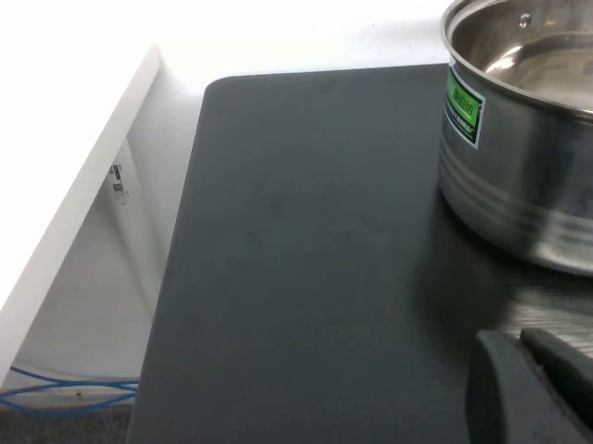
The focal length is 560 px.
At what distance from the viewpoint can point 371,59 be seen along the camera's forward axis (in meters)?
0.68

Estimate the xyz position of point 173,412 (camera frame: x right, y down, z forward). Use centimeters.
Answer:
(-6.9, 10.7, 32.7)

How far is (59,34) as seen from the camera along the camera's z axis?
693mm

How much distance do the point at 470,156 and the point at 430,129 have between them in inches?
6.24

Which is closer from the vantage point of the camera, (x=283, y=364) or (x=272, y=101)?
(x=283, y=364)

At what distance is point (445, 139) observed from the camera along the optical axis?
1.350 ft

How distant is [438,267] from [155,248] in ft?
1.83

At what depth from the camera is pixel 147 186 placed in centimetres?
83.3

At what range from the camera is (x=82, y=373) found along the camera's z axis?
41.42 inches

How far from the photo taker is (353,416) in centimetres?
31.8

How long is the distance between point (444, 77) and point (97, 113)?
1.200 ft

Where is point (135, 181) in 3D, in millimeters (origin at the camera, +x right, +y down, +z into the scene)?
(-215, -66, 769)

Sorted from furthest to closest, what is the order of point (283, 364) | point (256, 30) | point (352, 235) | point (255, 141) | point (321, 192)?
point (256, 30) > point (255, 141) > point (321, 192) > point (352, 235) > point (283, 364)

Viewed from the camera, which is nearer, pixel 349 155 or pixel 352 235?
pixel 352 235

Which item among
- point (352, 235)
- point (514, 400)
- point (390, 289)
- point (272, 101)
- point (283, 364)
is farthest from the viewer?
point (272, 101)

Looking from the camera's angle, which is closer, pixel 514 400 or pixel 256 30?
pixel 514 400

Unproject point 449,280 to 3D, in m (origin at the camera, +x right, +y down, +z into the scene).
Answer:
(0.109, 0.036, 0.389)

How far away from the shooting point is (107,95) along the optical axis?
59.0 cm

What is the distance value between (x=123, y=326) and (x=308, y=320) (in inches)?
26.01

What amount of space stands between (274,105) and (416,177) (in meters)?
0.19

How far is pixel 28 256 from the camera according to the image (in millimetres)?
412

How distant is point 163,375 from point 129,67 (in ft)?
1.36

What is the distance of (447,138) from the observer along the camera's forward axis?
1.334ft
